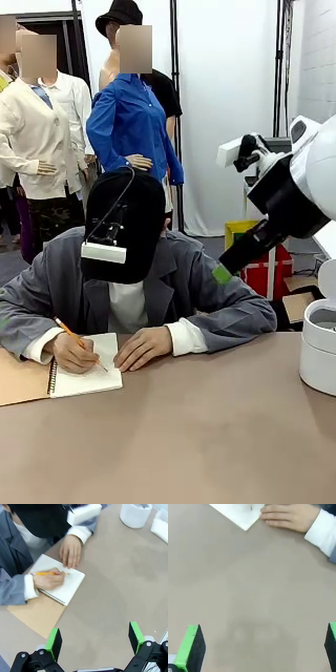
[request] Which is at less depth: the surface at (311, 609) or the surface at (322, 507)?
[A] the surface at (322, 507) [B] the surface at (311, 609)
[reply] [B] the surface at (311, 609)
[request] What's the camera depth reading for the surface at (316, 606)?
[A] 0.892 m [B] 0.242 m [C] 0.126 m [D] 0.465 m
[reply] [D] 0.465 m
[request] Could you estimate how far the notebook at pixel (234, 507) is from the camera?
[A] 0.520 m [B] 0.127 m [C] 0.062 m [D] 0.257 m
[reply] [A] 0.520 m
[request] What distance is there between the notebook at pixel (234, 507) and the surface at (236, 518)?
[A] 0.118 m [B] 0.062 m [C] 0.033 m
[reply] [C] 0.033 m
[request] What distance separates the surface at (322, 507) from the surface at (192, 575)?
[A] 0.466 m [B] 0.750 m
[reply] [A] 0.466 m
